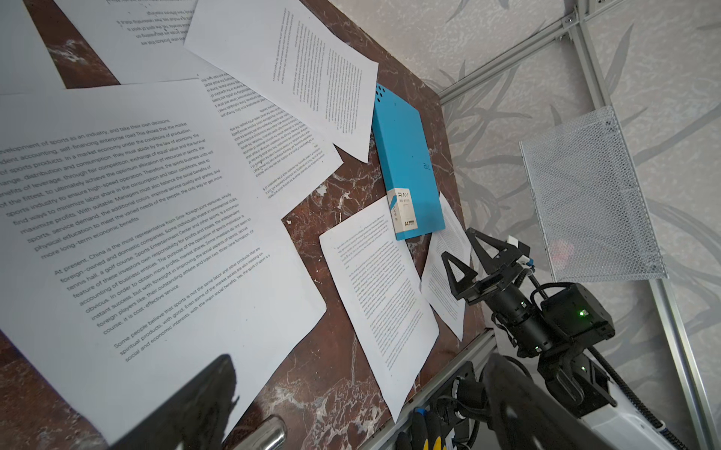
<question>Determine if the white sheet located at (264, 39) is positioned left of the end effector. Yes or no?</question>
<answer>Yes.</answer>
<question>Along the tool's pointing axis, how far past the tip is the white sheet located at (264, 39)? Reply in plain English.</question>
<answer>In the pointing direction, the distance still to close between the jaws and the white sheet located at (264, 39) is 0.366 meters.</answer>
